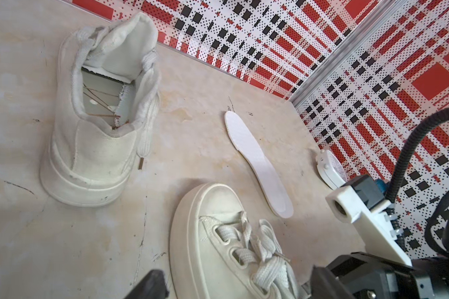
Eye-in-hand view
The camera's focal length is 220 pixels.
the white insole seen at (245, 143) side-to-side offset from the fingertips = right by 2 cm
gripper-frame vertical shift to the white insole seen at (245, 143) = down by 10 cm
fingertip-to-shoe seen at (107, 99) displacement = left by 18 cm, up by 1 cm and forward by 24 cm
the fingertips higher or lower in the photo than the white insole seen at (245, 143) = lower
